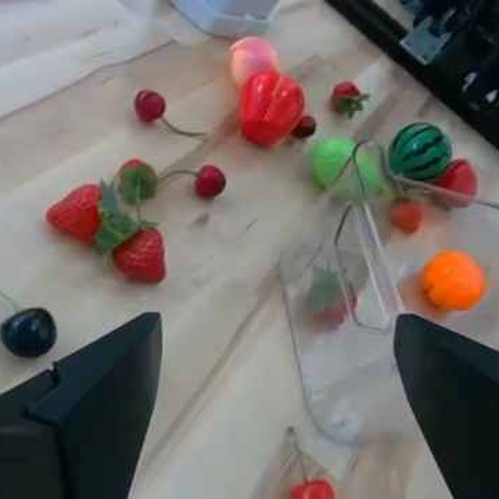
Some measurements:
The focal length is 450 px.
If the camera may only move in a straight line, which of the red cherry located at (x=147, y=101) or the dark cherry located at (x=28, y=330) is the shorter trip to bump?
A. the red cherry
B. the dark cherry
B. the dark cherry
Would a small pan to the right move the dark cherry located at (x=28, y=330) closer to the edge of the picture?
A. no
B. yes
B. yes
Suppose two copies of the dark cherry located at (x=28, y=330) slid sideways at the same speed in opposite directions. Which way, right or left, is the one that exits the photo first going?
A. right
B. left
B. left
Say someone nudges the red strawberry located at (x=74, y=214) straight away from the middle of the picture. Would it slide right or left?
A. left
B. right
A. left
Scanning this photo from bottom to top, which of the red strawberry located at (x=74, y=214) or the red cherry located at (x=147, y=101) do you reach last?
A. the red strawberry
B. the red cherry
B. the red cherry
Would a small move of the gripper to the camera's right take it farther from the red cherry located at (x=147, y=101)?
A. no
B. yes
B. yes
